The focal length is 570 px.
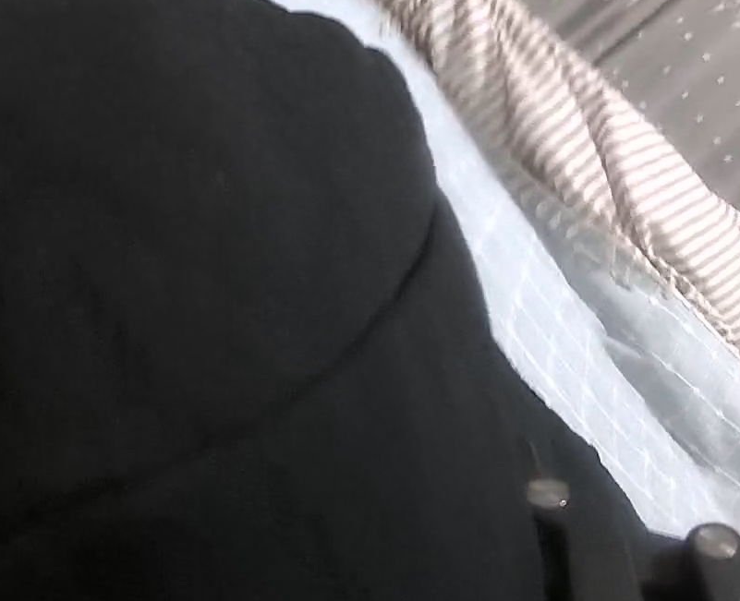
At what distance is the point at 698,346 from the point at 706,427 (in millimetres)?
132

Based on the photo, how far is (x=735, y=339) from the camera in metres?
0.82

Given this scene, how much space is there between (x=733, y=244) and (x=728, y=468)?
0.39 metres

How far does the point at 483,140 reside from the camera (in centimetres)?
83.8

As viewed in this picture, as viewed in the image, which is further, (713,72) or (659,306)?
(713,72)

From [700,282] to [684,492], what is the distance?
13.28 inches

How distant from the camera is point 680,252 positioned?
0.80 metres

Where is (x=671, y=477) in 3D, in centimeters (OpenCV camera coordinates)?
(41.9, 26.0, 69.8)

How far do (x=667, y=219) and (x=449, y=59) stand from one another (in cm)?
43.0

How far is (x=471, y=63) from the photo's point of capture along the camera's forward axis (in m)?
0.82

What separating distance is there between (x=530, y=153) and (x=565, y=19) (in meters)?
1.57

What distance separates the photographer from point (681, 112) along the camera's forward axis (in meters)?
1.97

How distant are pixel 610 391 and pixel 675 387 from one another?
141mm

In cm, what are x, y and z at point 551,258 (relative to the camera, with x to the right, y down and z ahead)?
(27.1, -6.2, 82.5)

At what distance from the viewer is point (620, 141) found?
81.9 cm

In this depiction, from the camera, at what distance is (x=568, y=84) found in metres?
0.84

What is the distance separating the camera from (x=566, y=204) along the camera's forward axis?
79.4cm

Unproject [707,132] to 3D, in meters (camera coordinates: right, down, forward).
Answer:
(1.381, -0.669, 1.967)

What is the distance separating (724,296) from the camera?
0.82 metres
